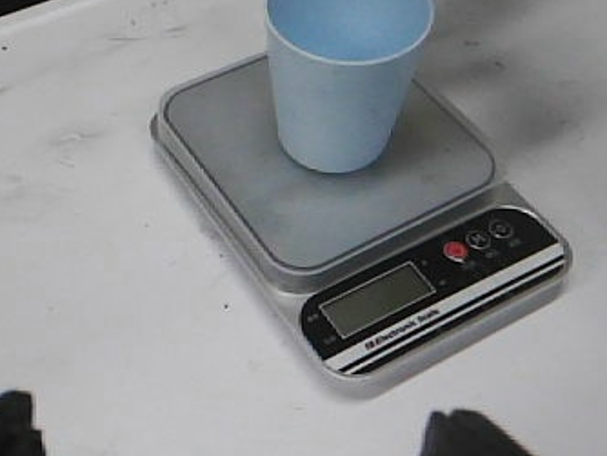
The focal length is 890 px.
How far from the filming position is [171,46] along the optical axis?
0.569 metres

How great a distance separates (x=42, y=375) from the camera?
0.412m

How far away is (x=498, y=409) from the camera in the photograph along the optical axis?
0.415m

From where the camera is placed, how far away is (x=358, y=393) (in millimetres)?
414

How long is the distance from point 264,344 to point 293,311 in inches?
0.96

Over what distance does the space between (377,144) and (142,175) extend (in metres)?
0.137

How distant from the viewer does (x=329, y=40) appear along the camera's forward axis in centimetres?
45.0

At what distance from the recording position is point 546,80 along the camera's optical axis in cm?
56.3

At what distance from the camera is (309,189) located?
0.445 metres

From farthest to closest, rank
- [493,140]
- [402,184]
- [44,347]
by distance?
[493,140]
[402,184]
[44,347]

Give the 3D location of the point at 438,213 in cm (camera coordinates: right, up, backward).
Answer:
(6.6, 0.7, -44.4)

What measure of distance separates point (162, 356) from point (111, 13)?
0.877 ft

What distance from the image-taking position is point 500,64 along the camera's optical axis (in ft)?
1.874

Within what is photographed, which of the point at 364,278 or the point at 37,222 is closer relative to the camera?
the point at 364,278

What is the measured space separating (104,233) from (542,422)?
23.8 centimetres

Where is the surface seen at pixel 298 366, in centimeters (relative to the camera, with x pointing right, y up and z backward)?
(-0.2, -6.6, -42.3)

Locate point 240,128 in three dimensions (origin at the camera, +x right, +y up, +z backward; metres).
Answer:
(-0.033, 0.053, -0.470)

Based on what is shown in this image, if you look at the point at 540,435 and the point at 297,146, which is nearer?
the point at 540,435

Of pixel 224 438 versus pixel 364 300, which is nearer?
pixel 224 438

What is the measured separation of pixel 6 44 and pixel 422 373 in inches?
13.24

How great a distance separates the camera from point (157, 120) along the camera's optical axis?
1.607 feet

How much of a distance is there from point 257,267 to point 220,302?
2.9 centimetres

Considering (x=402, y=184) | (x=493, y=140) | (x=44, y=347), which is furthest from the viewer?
(x=493, y=140)
